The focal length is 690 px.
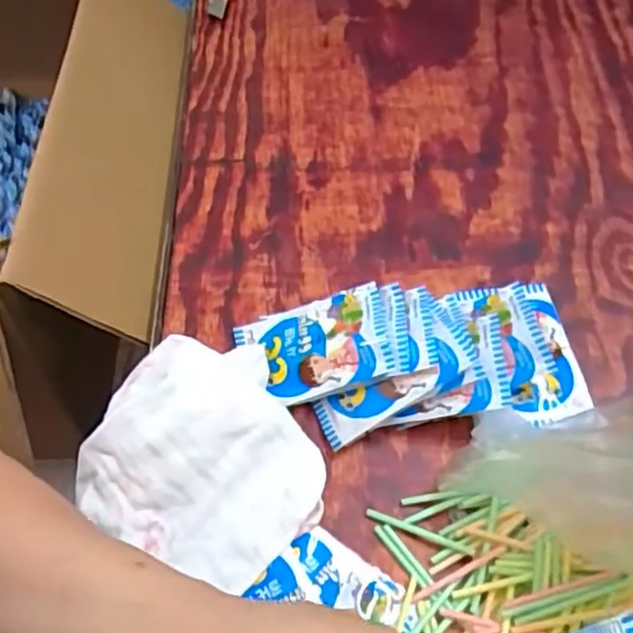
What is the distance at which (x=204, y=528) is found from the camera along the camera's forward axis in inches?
15.46

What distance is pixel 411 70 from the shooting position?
635 millimetres

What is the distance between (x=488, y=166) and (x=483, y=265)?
0.338 feet

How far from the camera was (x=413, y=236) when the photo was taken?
1.727 ft

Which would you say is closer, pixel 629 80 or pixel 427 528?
pixel 427 528

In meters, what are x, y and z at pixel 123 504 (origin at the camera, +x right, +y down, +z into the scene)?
(-0.113, 0.109, 0.398)

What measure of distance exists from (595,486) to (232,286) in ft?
0.90

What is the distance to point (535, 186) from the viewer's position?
55.4 cm

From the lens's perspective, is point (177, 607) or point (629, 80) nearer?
point (177, 607)

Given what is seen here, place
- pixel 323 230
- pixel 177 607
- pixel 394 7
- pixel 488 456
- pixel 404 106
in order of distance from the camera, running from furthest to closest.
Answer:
pixel 394 7, pixel 404 106, pixel 323 230, pixel 488 456, pixel 177 607

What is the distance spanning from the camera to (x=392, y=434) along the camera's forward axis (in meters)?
0.44

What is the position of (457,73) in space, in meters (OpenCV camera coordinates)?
(0.129, -0.224, 0.634)

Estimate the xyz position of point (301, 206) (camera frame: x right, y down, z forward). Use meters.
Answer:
(-0.012, -0.088, 0.544)

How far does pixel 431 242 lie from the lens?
522 millimetres

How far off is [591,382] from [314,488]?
0.20 metres

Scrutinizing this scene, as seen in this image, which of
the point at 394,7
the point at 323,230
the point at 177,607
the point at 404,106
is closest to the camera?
the point at 177,607

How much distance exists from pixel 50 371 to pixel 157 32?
0.35 metres

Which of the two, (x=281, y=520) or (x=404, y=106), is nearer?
(x=281, y=520)

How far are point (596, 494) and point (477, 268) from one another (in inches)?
8.38

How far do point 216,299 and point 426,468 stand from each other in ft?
0.62

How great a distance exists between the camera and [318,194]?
0.55 m

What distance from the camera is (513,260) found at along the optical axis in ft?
1.69

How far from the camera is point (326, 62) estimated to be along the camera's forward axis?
2.098 feet
